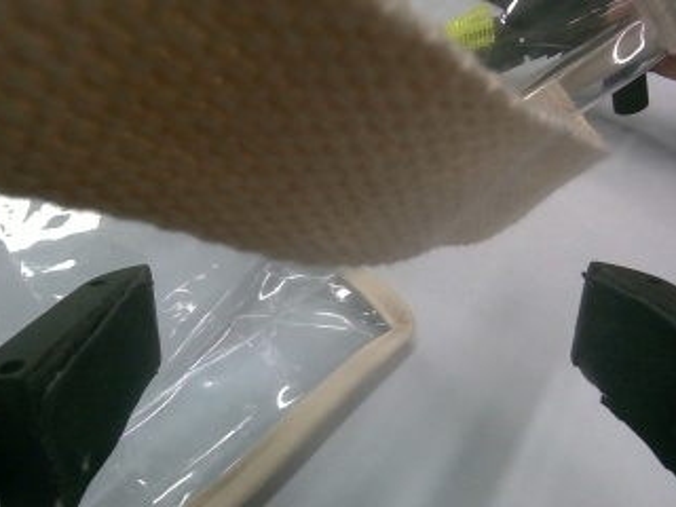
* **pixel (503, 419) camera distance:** 169 mm.
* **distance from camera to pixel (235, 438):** 143 mm.
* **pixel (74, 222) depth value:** 196 mm.
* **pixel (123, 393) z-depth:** 77 mm.
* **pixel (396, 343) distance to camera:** 172 mm.
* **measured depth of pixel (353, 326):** 179 mm.
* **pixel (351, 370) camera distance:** 159 mm.
